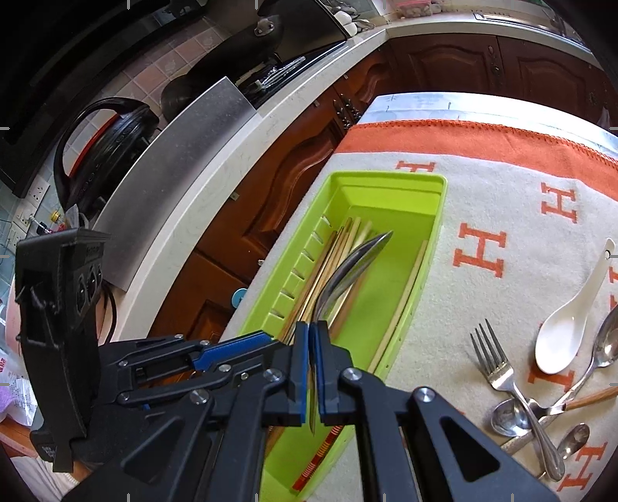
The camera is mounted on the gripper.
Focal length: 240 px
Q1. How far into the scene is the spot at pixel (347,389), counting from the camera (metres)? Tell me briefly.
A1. Maybe 0.075 m.

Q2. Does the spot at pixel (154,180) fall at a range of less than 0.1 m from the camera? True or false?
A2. false

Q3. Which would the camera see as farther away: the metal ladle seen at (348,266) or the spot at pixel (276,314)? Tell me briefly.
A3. The spot at pixel (276,314) is further away.

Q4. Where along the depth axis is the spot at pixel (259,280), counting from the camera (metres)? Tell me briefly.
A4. About 0.272 m.

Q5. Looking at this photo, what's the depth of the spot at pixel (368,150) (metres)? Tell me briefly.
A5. Maybe 0.288 m.

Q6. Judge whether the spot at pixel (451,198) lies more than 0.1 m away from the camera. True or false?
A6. true

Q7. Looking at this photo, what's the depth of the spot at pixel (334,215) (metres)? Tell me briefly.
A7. 0.237 m, roughly.

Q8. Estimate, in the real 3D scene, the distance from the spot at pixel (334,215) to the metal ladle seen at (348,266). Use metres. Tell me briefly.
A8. Straight line: 0.123 m.

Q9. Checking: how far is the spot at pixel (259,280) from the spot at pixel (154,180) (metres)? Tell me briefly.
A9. About 0.201 m apart.

